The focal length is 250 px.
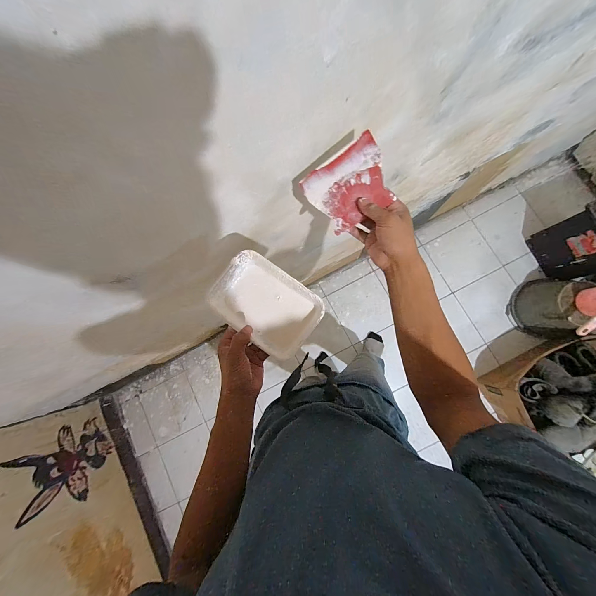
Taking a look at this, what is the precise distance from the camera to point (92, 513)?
39.48 inches

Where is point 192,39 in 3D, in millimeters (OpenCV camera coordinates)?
(-87, -213, 208)

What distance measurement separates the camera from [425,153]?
0.606 m

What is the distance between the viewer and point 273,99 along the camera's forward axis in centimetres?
29.7

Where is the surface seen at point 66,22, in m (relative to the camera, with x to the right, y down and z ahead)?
(-0.157, -0.187, 0.172)

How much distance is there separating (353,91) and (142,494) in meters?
1.710

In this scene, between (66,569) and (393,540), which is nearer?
(393,540)

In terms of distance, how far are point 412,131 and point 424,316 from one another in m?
0.377

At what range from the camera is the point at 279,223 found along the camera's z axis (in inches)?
22.68

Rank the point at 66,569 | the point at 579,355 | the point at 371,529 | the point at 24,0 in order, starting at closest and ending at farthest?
the point at 24,0
the point at 371,529
the point at 66,569
the point at 579,355

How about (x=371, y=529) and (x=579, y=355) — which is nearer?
(x=371, y=529)

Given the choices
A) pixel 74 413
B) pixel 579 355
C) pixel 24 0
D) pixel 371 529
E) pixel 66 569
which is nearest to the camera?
pixel 24 0

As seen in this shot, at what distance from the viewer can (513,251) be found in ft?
4.287

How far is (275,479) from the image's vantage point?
351 mm

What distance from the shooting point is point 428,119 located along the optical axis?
48.2 centimetres

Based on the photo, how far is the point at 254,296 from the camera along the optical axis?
0.434 m

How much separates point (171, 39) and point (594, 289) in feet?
5.160

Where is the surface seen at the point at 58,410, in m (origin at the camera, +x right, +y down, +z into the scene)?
(-1.013, 0.476, 1.071)

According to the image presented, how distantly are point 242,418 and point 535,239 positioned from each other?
5.302ft

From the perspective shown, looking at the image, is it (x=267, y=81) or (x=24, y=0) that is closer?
(x=24, y=0)

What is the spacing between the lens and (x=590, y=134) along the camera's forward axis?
1163mm

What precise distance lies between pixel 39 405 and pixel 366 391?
1223 mm

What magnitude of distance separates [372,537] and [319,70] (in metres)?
0.546
